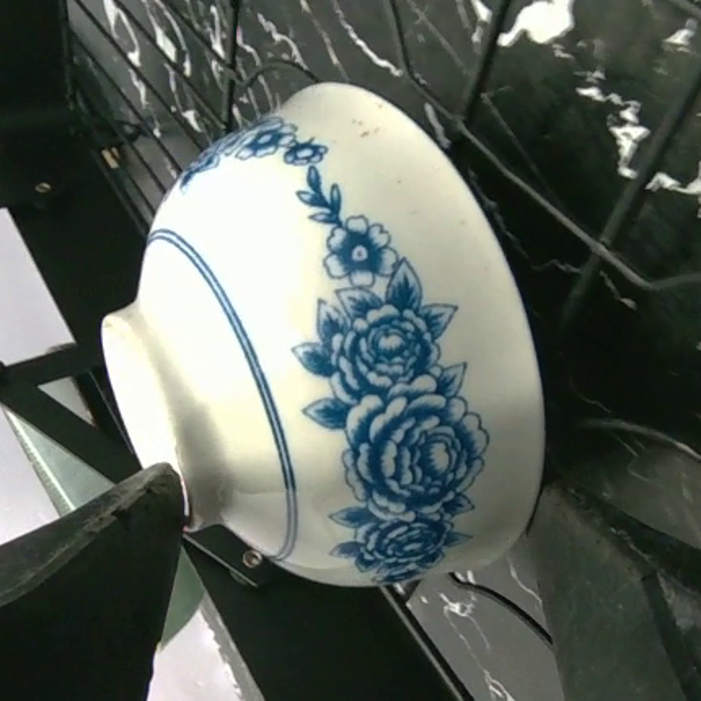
The lateral offset of the bowl at pixel 321,349 from the gripper fingertips is 0.5 cm to the left.
